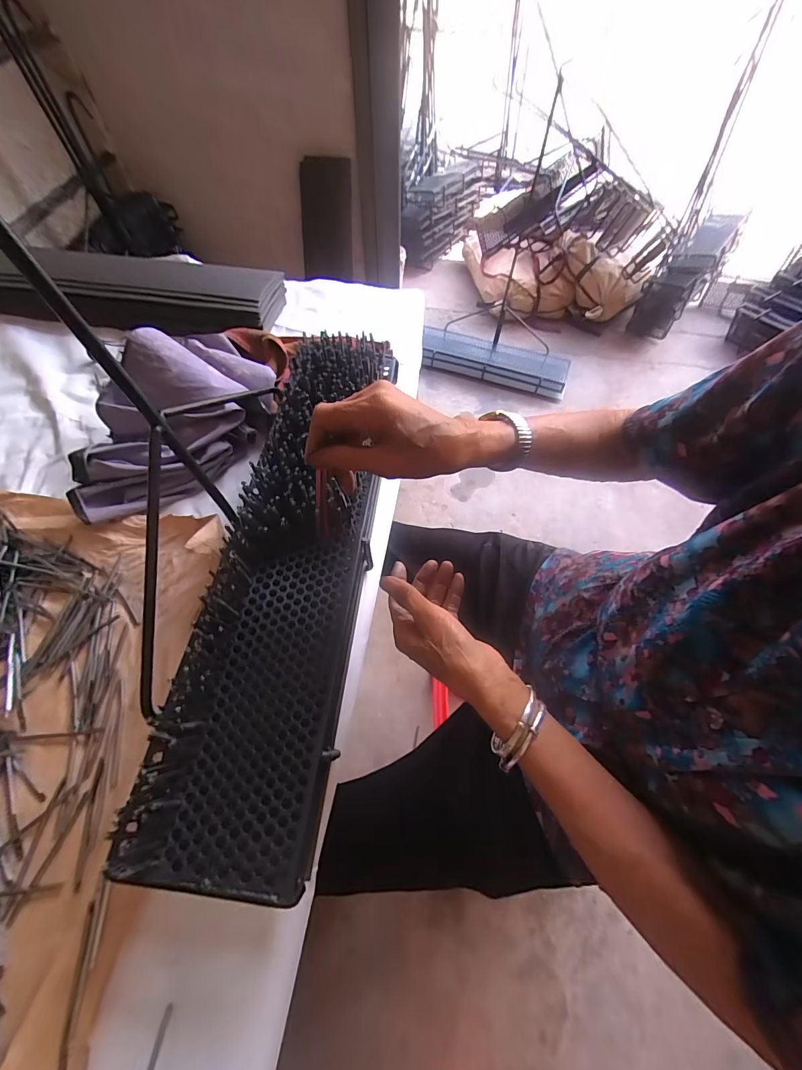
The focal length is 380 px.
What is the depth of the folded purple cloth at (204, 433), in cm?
53.0
